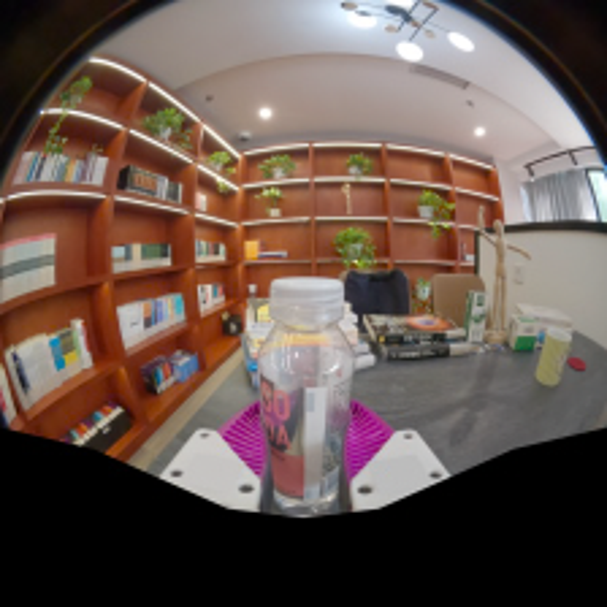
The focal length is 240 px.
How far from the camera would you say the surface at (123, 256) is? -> 109.5 centimetres
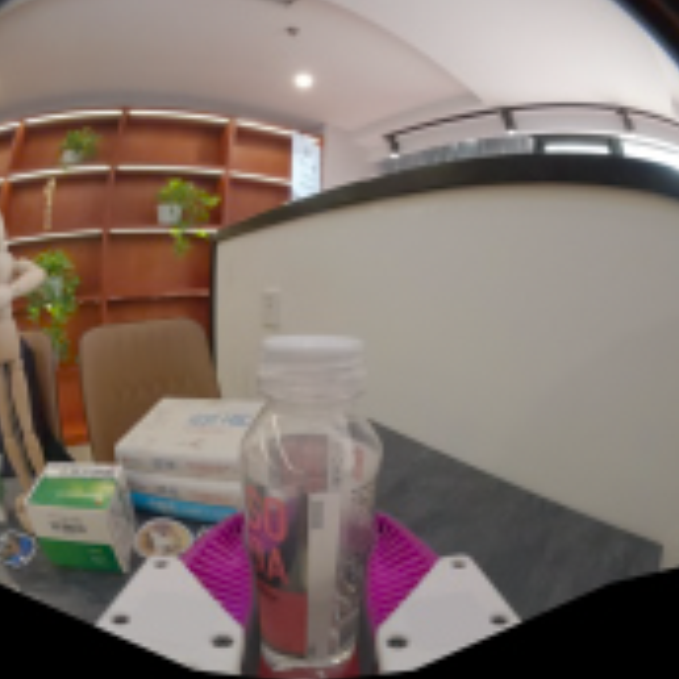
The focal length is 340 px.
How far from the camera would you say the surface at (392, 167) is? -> 265.2 centimetres
